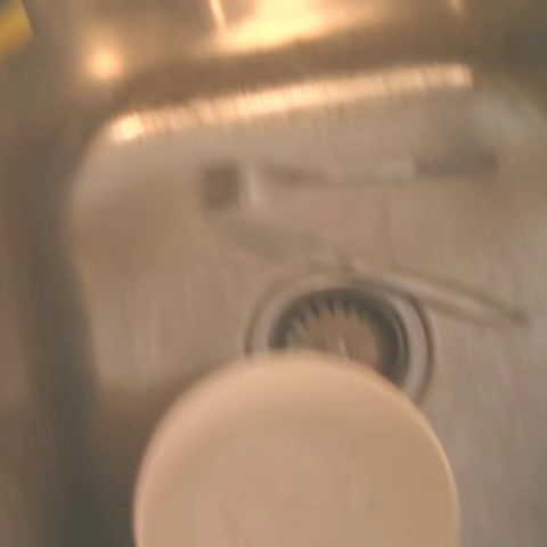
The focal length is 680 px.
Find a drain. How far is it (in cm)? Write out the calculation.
Location: (368, 324)
Endpoints: (264, 303), (430, 352)
Span in pixels = sqrt((430 - 264)^2 + (352 - 303)^2) = 173 px
Physical span: about 11.6 cm
Depth = focal length * physical span / span in pixels = 680 * 11.6 / 173 = 45.6 cm
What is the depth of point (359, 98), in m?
0.471
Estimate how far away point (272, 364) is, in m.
0.348
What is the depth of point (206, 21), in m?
0.449
